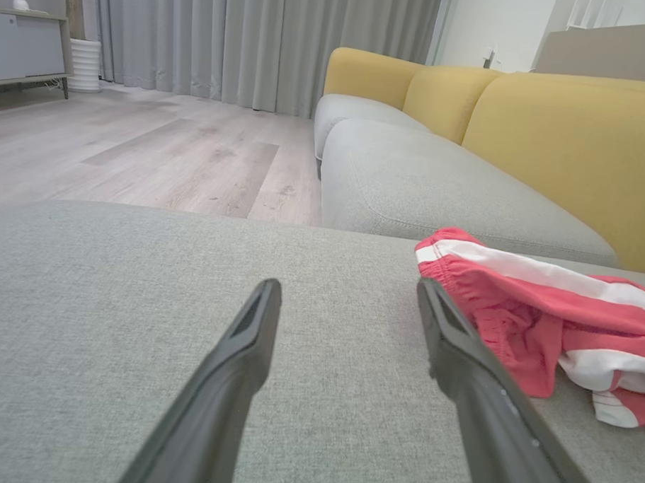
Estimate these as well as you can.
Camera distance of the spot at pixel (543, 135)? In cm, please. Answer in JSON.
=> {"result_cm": 102.1}
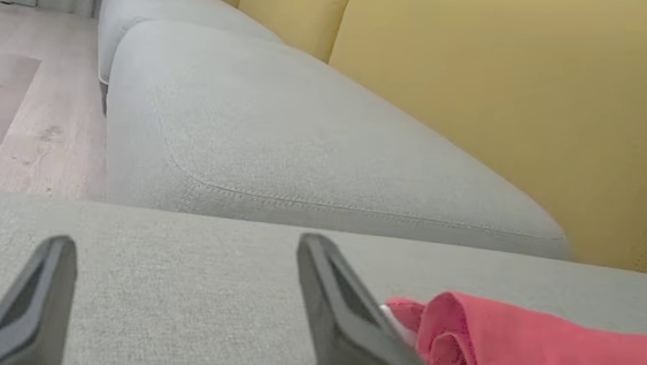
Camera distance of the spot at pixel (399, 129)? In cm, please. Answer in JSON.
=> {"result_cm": 94.8}
